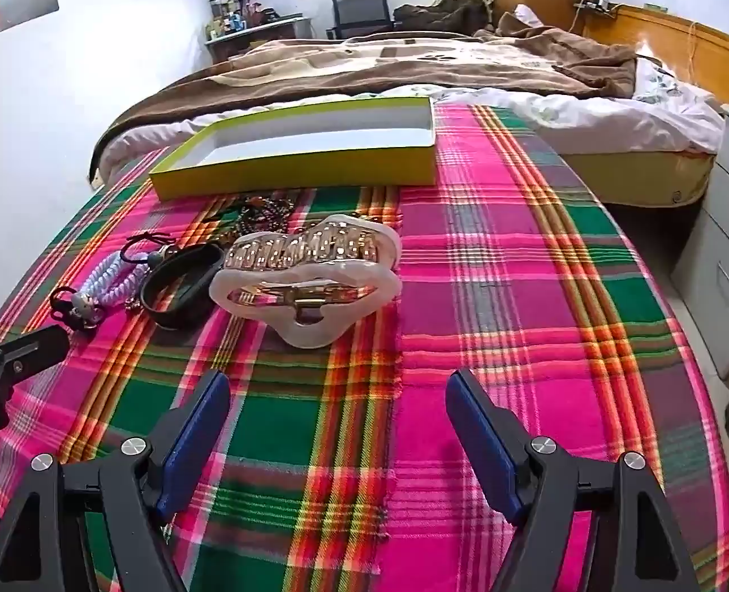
Question: Which one is closer up, pixel [507, 264] or pixel [341, 14]?
A) pixel [507, 264]
B) pixel [341, 14]
Answer: A)

Question: Would you say pixel [568, 390] lies more than 7.6 inches from where the camera is?
A) No
B) Yes
Answer: A)

Question: Find the depth of pixel [227, 269].
A) 3.5 inches
B) 5.8 inches
Answer: B)

Question: Report the depth value at pixel [461, 133].
A) 6.5 inches
B) 13.2 inches
C) 26.8 inches
Answer: B)

